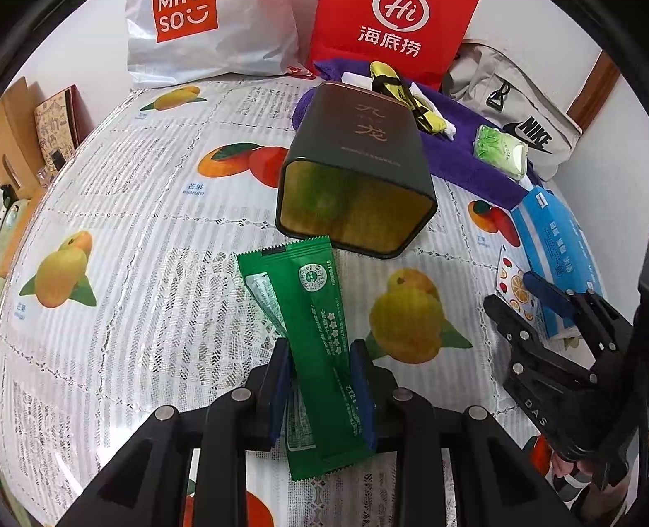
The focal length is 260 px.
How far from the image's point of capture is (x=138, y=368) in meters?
0.099

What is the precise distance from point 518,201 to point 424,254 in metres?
0.182

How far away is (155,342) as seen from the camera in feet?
0.355

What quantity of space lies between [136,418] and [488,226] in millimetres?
318

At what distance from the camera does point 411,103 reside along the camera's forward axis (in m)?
0.238

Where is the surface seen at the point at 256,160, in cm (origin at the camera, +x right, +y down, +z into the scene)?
(-5.4, -8.3, 18.9)

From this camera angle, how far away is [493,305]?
0.157m

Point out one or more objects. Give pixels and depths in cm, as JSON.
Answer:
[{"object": "dark green sachet", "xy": [318, 326], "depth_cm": 12.1}, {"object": "paler green packet", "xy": [497, 149], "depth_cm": 24.8}, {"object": "dark tin", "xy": [356, 160], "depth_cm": 11.4}]

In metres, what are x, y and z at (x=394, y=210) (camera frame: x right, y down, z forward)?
(0.037, -0.028, 0.128)

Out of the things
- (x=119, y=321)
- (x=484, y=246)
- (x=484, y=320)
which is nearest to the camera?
(x=119, y=321)

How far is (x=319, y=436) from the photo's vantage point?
9.4 centimetres

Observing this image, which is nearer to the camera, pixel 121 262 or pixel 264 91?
pixel 121 262

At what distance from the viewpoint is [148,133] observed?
0.188 metres

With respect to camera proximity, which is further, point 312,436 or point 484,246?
point 484,246

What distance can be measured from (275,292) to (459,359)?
123 mm

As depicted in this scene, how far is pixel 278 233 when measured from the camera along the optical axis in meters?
0.159

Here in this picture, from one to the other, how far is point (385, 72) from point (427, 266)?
0.212 metres

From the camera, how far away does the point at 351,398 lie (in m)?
0.105
